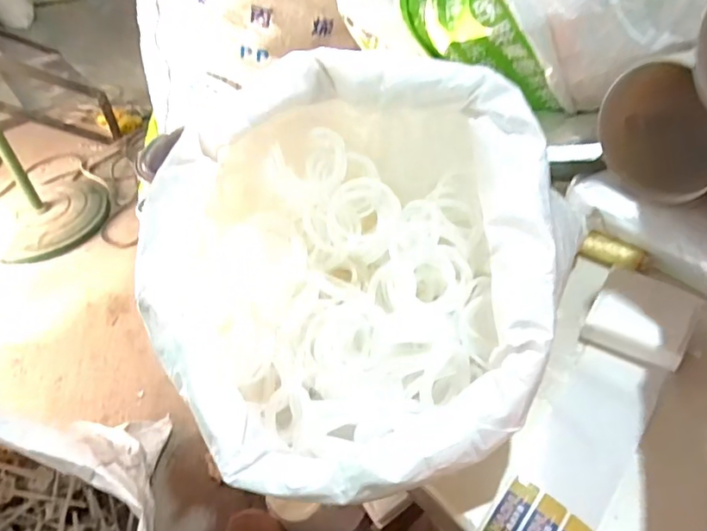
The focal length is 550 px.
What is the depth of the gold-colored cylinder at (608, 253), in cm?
64.6
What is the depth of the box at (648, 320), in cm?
56.9
